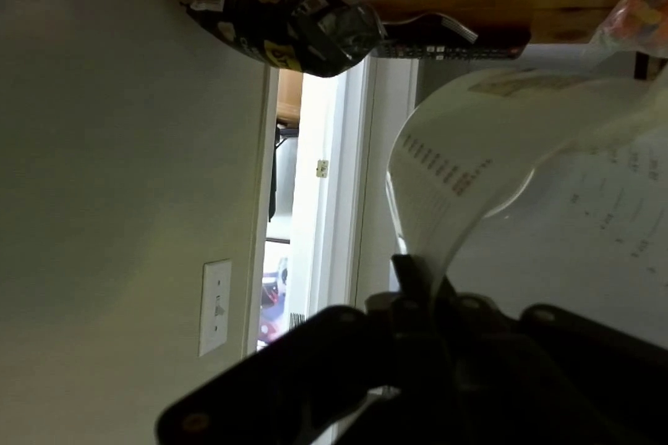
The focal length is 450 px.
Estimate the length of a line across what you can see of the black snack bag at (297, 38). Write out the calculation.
Physical size ≈ 16.0 cm
Edges: (218, 38), (381, 38)
Size in the image = 381 - 218 = 163 px
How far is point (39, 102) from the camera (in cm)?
31.5
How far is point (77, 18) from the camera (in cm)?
33.7
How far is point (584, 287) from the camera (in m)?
0.200
